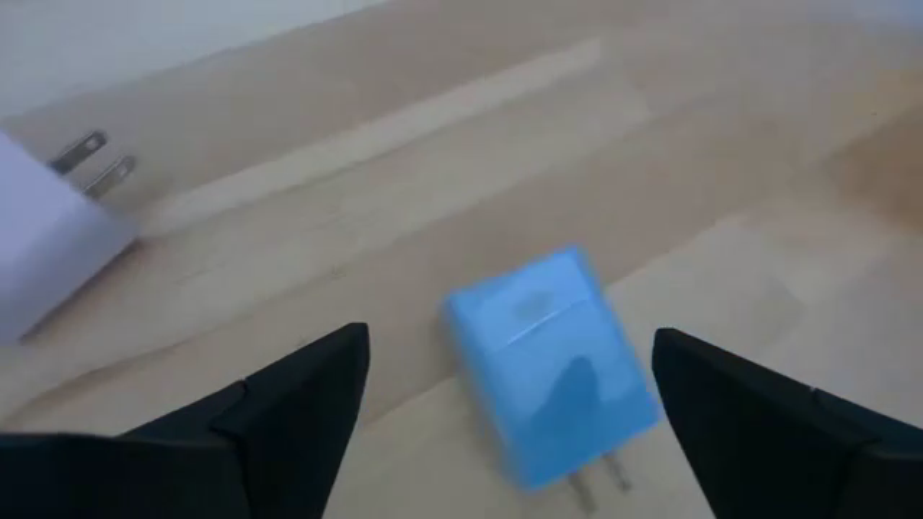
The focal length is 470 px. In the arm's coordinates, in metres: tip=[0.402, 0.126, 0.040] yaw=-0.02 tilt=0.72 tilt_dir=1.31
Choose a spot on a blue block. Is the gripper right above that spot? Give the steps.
Blue block: at (545, 351)
Going straight down, the gripper lands at: (487, 358)
Gap right in the image ~ 0.017 m
Gap up in the image ~ 0.002 m
Image right, in the arm's axes = (cos(yaw), sin(yaw)) = (cos(-0.02), sin(-0.02)) = (1.000, -0.020)
Image up, in the arm's axes = (-sin(yaw), cos(yaw)) = (0.020, 1.000)
Move = gap right * image right + gap up * image up = 0.017 * (1.000, -0.020) + 0.002 * (0.020, 1.000) = (0.017, 0.002) m
Target = tip + move = (0.402, 0.126) + (0.017, 0.002) = (0.419, 0.128) m
Distance to move = sqrt(0.017**2 + 0.002**2) = 0.017 m
Lined up (within 0.02 m)? 0.017 < 0.02, so yes
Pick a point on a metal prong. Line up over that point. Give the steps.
Metal prong: at (81, 149)
Going straight down, the gripper lands at: (487, 358)
Gap right in the image ~ -0.127 m
Gap up in the image ~ 0.066 m
Image right, in the arm's axes = (cos(yaw), sin(yaw)) = (cos(-0.02), sin(-0.02)) = (1.000, -0.020)
Image up, in the arm's axes = (-sin(yaw), cos(yaw)) = (0.020, 1.000)
Move = gap right * image right + gap up * image up = -0.127 * (1.000, -0.020) + 0.066 * (0.020, 1.000) = (-0.126, 0.069) m
Target = tip + move = (0.402, 0.126) + (-0.126, 0.069) = (0.276, 0.195) m
Distance to move = sqrt((-0.126)**2 + 0.069**2) = 0.144 m
Lined up to begin with (within 0.02 m)? 0.144 >= 0.02, so no
